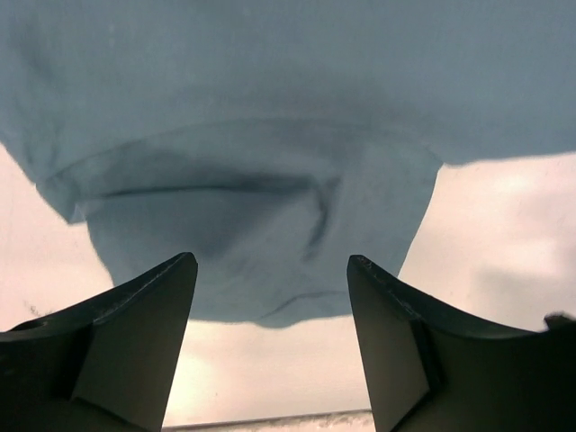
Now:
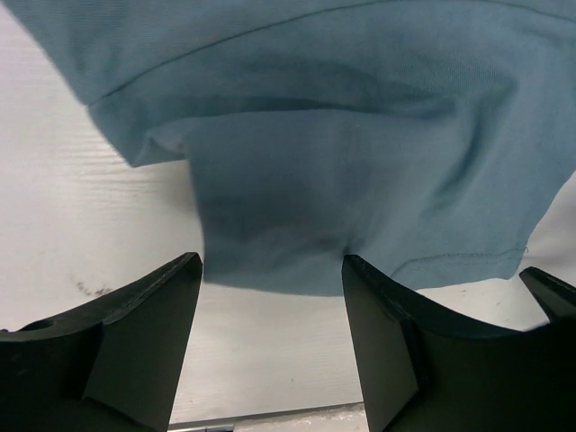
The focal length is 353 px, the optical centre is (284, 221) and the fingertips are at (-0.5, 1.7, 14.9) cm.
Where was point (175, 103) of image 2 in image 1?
[100, 182]
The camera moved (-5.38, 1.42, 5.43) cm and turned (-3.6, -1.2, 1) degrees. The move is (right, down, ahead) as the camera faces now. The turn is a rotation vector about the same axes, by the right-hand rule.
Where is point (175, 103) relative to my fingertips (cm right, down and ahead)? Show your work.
In image 1: (100, 182)
Lens distortion: small
Corrected for the turn = (100, 182) rotated by (3.6, 1.2, -1) degrees = (107, 163)
Disparity in x = 107 - 175 = -68 px
Pixels from centre = 107 - 284 = -177 px
Depth = (focal length * move right - pixels from centre * move ahead) / disparity = (353 * (-5.38) - (-177) * 5.43) / (-68) = (-1899.14 - (-961.11)) / (-68) = -938.03 / (-68) = 13.8 cm
Right of the camera = (x - centre x) * depth / focal length = (175 - 284) * 13.8 / 353 = -4.3 cm
Down from the camera = (y - centre y) * depth / focal length = (103 - 221) * 13.8 / 353 = -4.6 cm
Offset = (right, down, depth) - fingertips = (-4.3, -4.6, 13.8) - (-0.5, 1.7, 14.9) = (-3.8, -6.3, -1.1) cm
Between the fingers? no
